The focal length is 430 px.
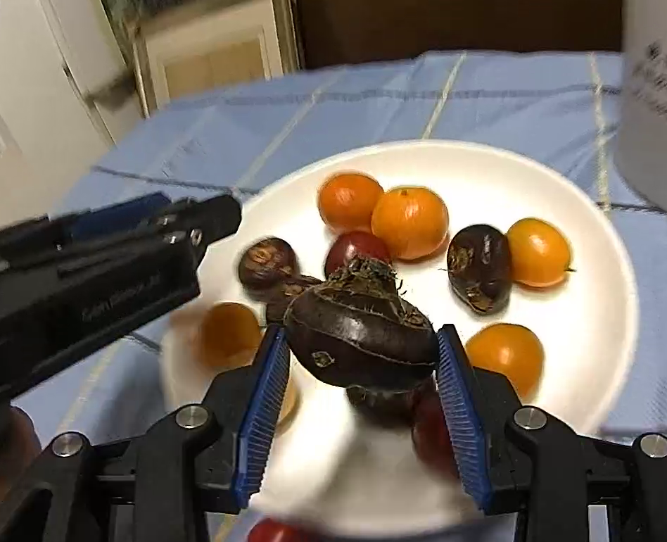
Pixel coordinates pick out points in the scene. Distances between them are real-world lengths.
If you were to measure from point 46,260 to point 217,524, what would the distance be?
164 millimetres

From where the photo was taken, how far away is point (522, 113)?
0.349 metres

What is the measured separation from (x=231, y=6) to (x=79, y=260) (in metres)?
1.195

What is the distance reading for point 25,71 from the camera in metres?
0.975

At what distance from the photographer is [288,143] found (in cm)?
42.5

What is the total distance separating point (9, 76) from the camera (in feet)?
3.065

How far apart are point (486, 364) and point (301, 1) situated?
1102 millimetres

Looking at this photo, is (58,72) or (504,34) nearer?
(504,34)

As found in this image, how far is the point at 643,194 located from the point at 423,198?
16.7cm

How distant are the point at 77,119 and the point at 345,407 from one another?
1.406 m

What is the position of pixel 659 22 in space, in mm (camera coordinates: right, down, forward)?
(186, -138, 164)

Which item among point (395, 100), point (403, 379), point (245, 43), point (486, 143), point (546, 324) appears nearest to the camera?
point (403, 379)

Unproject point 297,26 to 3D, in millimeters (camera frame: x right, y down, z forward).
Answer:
(-103, -641, 1014)

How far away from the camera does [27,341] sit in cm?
8.2

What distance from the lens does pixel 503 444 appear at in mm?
72

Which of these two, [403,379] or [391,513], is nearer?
[403,379]

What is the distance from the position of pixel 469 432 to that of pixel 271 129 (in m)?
0.435

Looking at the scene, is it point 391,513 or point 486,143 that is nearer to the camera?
point 391,513

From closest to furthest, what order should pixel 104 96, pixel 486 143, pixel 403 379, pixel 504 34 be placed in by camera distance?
pixel 403 379, pixel 486 143, pixel 504 34, pixel 104 96

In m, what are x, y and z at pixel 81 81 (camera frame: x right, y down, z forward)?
(-0.847, -0.596, 1.156)

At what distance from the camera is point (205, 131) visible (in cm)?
50.9

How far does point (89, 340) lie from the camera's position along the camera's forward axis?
0.315 feet

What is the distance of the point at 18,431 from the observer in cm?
10.9
